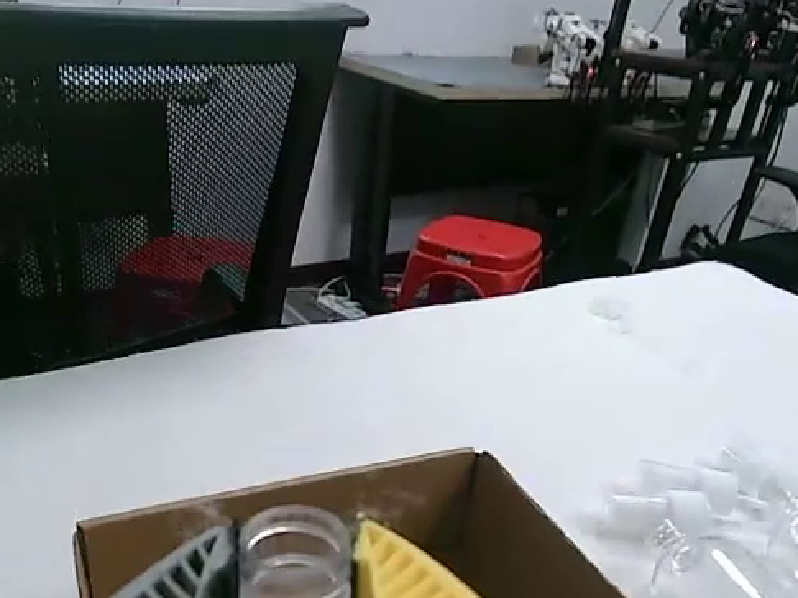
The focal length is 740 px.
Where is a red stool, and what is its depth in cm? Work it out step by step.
Location: (486, 255)
Opposite edges: (405, 265), (540, 247)
Size in pixels = √((540 − 405)² + (265 − 247)²) = 136 px
True size ≈ 34.8 cm
Depth = focal length × true size / size in pixels = 740 × 34.8 / 136 = 189.4 cm
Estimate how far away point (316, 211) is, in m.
2.701
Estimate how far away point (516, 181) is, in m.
2.721
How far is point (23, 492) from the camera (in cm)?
35.9
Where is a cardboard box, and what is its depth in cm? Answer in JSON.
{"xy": [454, 501], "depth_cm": 29.2}
